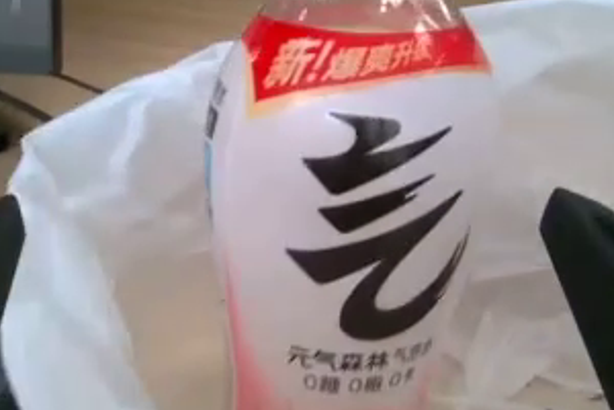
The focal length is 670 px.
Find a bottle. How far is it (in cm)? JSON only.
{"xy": [353, 101], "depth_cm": 12.5}
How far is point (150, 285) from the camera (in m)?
0.199
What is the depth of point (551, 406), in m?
0.282
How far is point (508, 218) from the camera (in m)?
0.239
